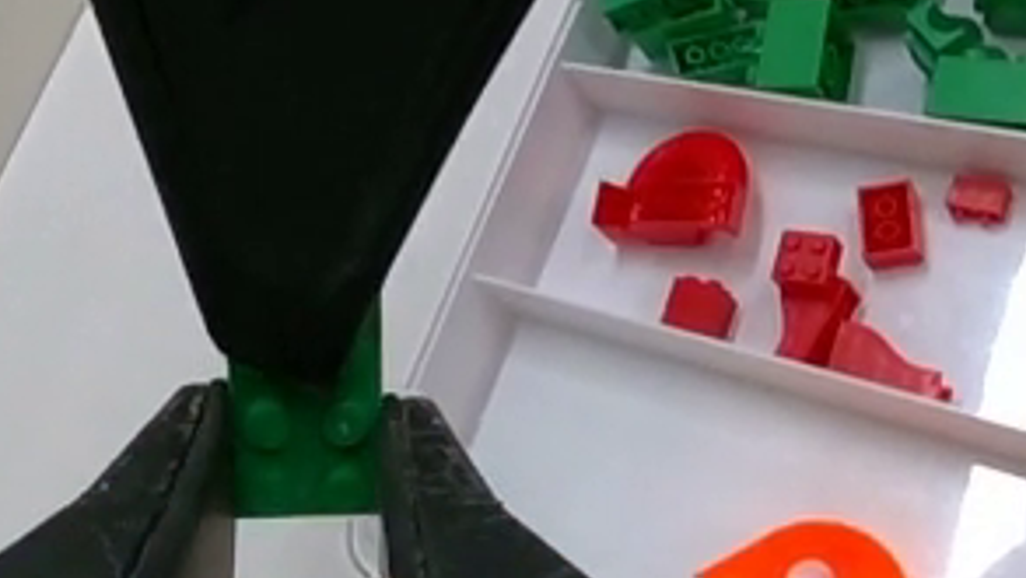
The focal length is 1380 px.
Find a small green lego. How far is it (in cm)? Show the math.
Position in the image: (299, 418)
Edge pixels: (233, 416), (384, 409)
Apparent size = √((384 − 233)² + (416 − 409)²) = 151 px
Actual size ≈ 1.6 cm
Distance = focal length × actual size / apparent size = 1380 × 1.6 / 151 = 14.6 cm
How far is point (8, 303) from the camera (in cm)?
64.2
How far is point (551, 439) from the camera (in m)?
0.45
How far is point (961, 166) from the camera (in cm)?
40.6
